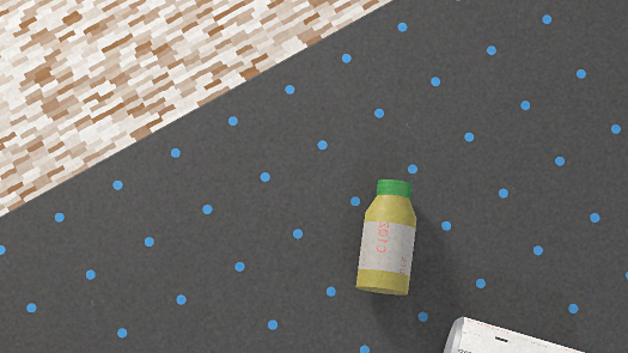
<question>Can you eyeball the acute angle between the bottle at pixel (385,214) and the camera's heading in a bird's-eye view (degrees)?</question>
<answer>4</answer>
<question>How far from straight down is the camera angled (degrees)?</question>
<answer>11</answer>
